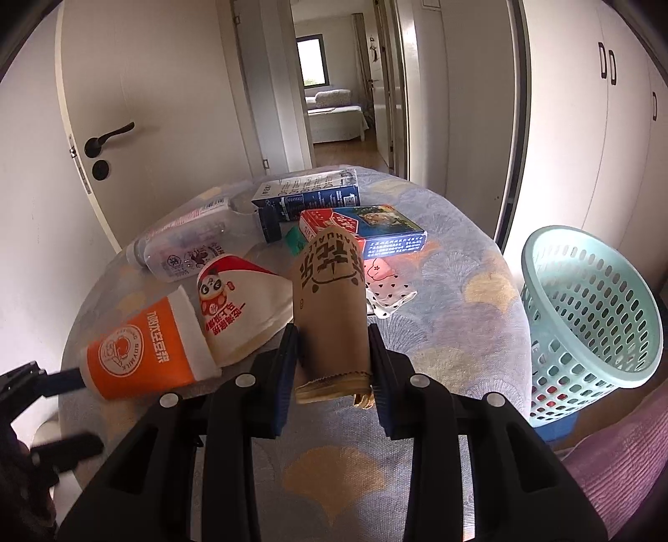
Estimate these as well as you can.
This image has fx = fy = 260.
> depth from camera for the dark blue carton at pixel (x=309, y=196)
approximately 28.8 centimeters
> Is the folded brown paper bag at pixel (x=332, y=309) further back in the scene than the white printed paper bag at pixel (x=246, y=304)?
no
> How far back from the lens is the dotted wrapper at pixel (x=388, y=292)?
approximately 20.2 centimeters
> From the camera, how far is the surface at (x=230, y=424)?
approximately 5.7 centimeters
> I want to know how far the white printed paper bag at pixel (x=246, y=304) is from the folded brown paper bag at pixel (x=332, y=309).
approximately 10.2 centimeters
> How far from the camera would you say the orange paper cup at pixel (x=146, y=350) is?
approximately 14.8 centimeters
